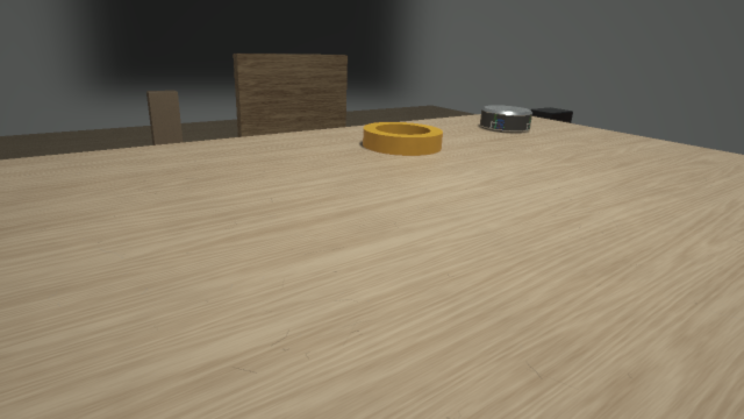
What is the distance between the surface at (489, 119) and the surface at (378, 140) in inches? 10.5
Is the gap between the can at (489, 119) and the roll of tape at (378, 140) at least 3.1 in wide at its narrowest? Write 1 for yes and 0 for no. 1
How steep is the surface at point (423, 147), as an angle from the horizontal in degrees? 90
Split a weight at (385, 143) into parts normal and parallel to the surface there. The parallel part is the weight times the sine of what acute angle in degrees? 90
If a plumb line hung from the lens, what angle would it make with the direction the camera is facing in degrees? 69
